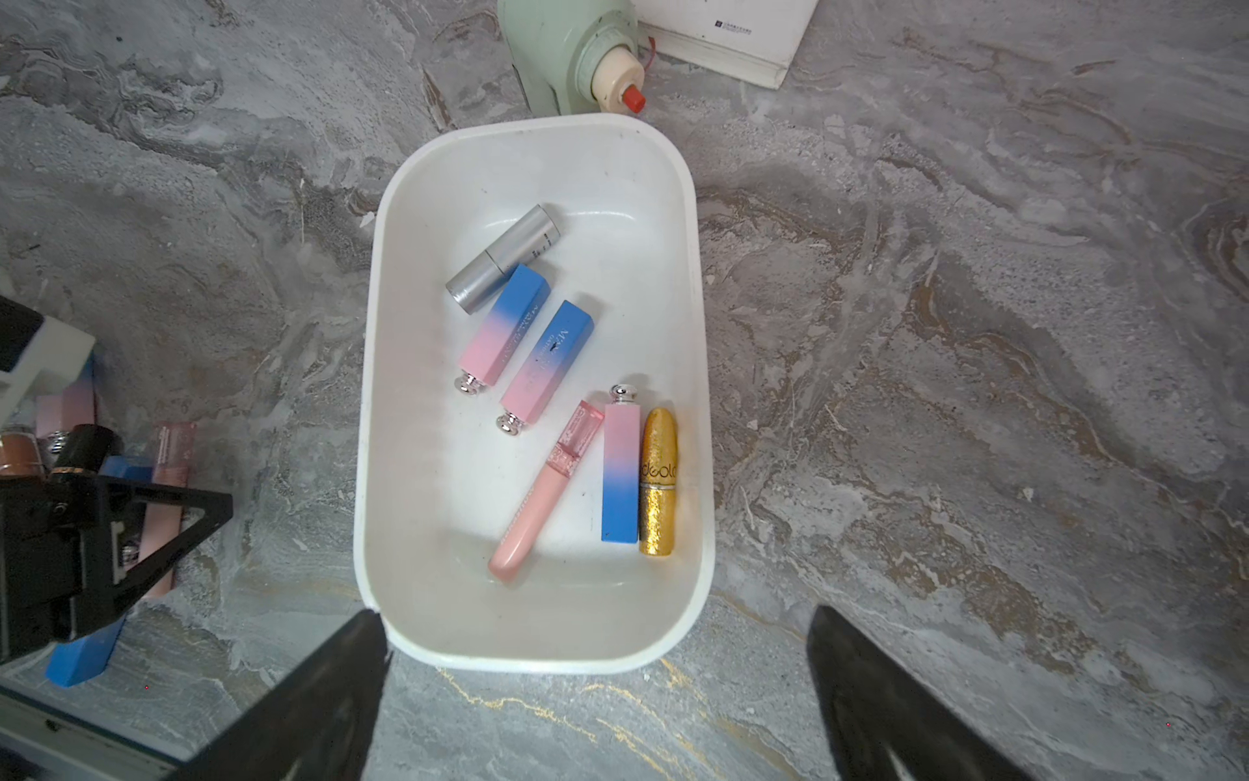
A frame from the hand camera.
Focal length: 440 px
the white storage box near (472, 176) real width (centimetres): 16.7
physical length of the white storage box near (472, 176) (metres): 0.249
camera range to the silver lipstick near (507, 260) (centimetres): 26.8
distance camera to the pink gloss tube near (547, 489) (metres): 0.249
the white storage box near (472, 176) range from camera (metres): 0.256
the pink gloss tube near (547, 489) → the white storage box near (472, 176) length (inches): 6.9
